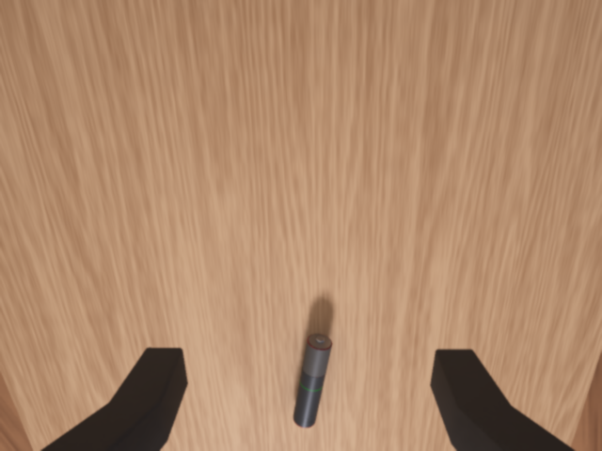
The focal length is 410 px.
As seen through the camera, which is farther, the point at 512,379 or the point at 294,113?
the point at 512,379

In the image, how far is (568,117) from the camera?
0.142 m

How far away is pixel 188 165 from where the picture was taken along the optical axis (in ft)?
0.476

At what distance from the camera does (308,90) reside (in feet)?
0.447

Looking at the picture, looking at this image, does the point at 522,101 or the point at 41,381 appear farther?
the point at 41,381

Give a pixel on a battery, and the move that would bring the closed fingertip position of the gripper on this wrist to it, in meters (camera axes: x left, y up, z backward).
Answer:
[311,380], offset (-0.002, -0.026, -0.061)

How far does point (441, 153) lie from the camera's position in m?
0.146

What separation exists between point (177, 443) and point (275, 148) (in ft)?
0.495

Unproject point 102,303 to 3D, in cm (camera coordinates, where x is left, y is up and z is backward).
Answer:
(8.0, -3.2, -16.7)

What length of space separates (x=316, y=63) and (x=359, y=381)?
135 mm

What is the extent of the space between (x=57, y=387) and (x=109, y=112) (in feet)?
0.416

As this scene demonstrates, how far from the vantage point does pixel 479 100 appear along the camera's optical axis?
0.139 meters

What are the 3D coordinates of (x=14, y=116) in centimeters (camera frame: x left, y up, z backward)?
(9.5, 3.6, -13.7)

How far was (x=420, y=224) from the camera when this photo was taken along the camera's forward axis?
0.156 meters

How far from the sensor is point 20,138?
0.460 feet

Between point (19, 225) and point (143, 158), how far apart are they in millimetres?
55

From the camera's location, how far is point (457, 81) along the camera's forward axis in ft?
0.447

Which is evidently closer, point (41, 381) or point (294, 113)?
point (294, 113)
